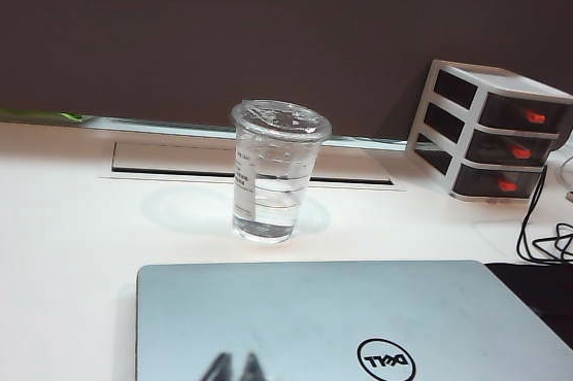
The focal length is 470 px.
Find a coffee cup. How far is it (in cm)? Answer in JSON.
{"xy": [277, 172], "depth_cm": 42.1}
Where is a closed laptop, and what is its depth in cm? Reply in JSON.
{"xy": [358, 348], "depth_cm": 32.2}
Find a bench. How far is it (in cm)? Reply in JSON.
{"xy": [37, 246], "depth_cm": 39.3}
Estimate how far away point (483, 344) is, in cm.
35.0
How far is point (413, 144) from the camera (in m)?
0.750
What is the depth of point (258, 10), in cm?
61.5
